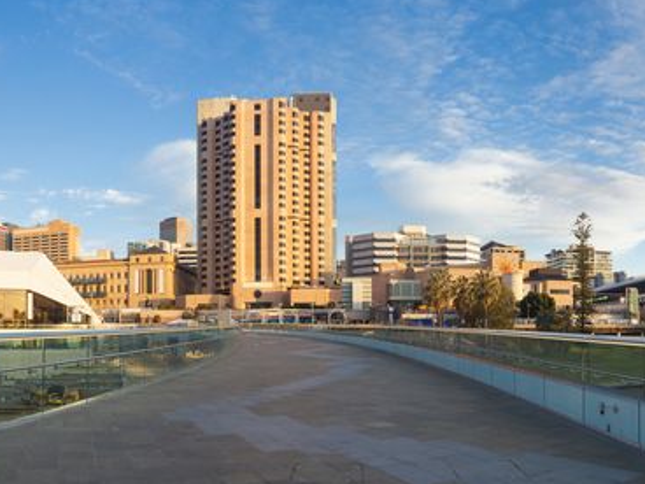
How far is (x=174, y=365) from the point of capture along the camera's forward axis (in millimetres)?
17081

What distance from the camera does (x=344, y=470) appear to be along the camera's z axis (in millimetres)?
6718

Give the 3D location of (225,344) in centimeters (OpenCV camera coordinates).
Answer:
(-372, 402, 2506)

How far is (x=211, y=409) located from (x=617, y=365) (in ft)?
21.4

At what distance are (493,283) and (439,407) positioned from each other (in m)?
68.6

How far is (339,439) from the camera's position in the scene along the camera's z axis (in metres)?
8.32

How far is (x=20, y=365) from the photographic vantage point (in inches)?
385

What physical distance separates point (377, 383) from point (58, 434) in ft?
25.9

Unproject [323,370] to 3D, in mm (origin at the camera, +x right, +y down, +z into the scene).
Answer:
(60, 3659, 17987)

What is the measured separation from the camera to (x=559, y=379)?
10183 millimetres

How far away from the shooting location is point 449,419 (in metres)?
9.75

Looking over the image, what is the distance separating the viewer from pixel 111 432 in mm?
8809

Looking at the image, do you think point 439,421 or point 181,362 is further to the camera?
point 181,362

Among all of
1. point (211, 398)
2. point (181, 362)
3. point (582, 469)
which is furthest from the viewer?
point (181, 362)

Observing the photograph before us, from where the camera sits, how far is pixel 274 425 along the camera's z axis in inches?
369

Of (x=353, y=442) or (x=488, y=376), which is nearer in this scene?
(x=353, y=442)

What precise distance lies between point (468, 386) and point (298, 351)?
1375 centimetres

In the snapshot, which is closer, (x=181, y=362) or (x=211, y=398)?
(x=211, y=398)

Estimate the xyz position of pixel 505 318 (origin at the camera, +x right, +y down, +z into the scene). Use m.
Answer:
(21.65, 9.06, 73.34)

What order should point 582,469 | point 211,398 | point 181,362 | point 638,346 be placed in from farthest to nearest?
point 181,362
point 211,398
point 638,346
point 582,469

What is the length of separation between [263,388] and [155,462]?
6.77 meters

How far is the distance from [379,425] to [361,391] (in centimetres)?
392

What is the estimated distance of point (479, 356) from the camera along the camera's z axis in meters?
15.1
